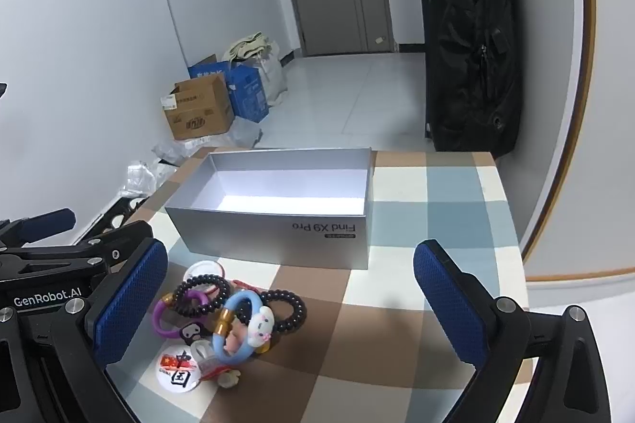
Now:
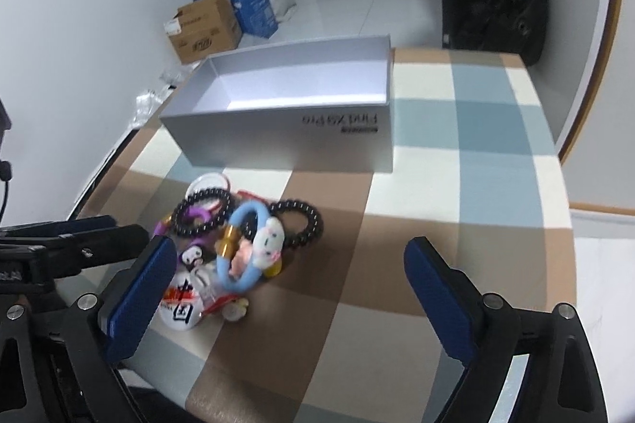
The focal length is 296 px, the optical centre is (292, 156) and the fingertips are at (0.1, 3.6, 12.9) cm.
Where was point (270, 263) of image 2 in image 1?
[261, 342]
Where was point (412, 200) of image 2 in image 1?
[384, 293]
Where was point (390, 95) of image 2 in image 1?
[369, 202]
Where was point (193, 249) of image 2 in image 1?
[192, 326]
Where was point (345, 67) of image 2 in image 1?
[330, 174]
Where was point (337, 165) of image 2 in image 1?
[320, 262]
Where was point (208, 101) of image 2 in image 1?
[206, 195]
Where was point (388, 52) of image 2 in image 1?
[370, 161]
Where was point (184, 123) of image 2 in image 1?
[185, 215]
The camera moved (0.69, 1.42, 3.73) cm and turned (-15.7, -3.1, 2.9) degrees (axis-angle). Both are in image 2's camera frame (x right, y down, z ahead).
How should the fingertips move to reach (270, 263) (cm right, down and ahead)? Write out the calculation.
In image 1: (261, 342)
Lens distortion: too large to triangulate
Depth ≈ 15.1 cm
Right of the camera ≈ -1.2 cm
Down from the camera ≈ 5.7 cm
Offset = (right, down, depth) - fingertips = (-1.2, 5.7, 15.1) - (0.1, 3.6, 12.9) = (-1.3, 2.1, 2.2) cm
Is that point where the fingertips would close? no
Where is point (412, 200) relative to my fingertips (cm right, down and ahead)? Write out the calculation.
In image 1: (384, 293)
Lens distortion: too large to triangulate
Depth ≈ 18.5 cm
Right of the camera ≈ 8.0 cm
Down from the camera ≈ 3.0 cm
Offset = (right, down, depth) - fingertips = (8.0, 3.0, 18.5) - (0.1, 3.6, 12.9) = (7.9, -0.6, 5.6) cm
Is that point where the fingertips would close? no
